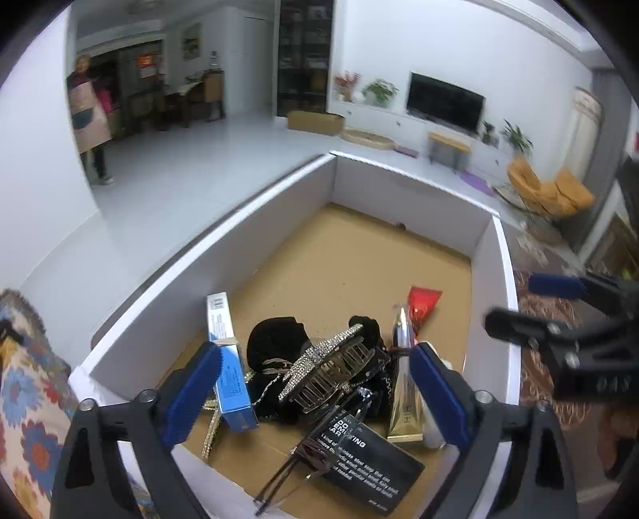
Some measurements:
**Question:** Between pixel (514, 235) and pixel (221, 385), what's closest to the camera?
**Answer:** Of pixel (514, 235) and pixel (221, 385), the one in front from the camera's view is pixel (221, 385).

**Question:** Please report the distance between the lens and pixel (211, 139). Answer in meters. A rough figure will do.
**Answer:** The distance from the camera to pixel (211, 139) is 2.5 m.

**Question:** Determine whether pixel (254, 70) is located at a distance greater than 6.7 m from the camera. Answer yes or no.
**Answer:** no

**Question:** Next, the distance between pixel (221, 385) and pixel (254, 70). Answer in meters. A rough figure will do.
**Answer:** Measured in 3D, the distance from pixel (221, 385) to pixel (254, 70) is 4.4 m.

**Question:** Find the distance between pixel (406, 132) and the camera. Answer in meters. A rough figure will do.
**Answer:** The distance between the lens and pixel (406, 132) is 2.3 m.

